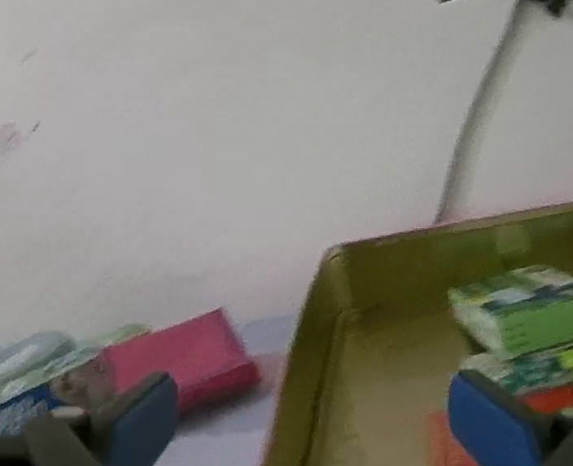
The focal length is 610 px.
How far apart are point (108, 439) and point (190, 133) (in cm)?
43.3

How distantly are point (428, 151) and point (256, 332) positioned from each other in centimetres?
21.3

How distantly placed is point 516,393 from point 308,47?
1.026ft

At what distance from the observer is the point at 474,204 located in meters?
0.50

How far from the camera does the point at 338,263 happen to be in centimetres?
47.5

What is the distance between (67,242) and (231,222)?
16.9cm

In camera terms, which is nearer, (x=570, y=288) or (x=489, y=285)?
(x=570, y=288)

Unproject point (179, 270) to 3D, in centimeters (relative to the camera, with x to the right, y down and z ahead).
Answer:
(-10.0, 3.4, 55.7)

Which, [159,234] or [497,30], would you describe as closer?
[497,30]

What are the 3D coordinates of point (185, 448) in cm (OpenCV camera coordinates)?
(-6.6, 13.7, 36.8)

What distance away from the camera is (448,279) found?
0.48 m

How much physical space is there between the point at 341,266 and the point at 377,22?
19.8cm

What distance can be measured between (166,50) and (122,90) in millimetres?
53

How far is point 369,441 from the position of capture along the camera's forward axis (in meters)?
0.33

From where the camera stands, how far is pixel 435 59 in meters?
0.47

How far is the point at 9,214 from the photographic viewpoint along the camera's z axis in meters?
0.56

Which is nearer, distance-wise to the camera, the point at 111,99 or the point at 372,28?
the point at 372,28

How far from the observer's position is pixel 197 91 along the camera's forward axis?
500 mm

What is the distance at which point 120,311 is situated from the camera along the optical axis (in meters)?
0.58

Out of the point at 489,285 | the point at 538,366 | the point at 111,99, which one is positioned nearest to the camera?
the point at 538,366

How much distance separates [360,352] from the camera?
435 millimetres

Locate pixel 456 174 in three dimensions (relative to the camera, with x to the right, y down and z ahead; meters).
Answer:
(0.142, -0.049, 0.493)

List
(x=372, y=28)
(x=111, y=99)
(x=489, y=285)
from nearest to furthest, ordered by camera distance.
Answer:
1. (x=489, y=285)
2. (x=372, y=28)
3. (x=111, y=99)
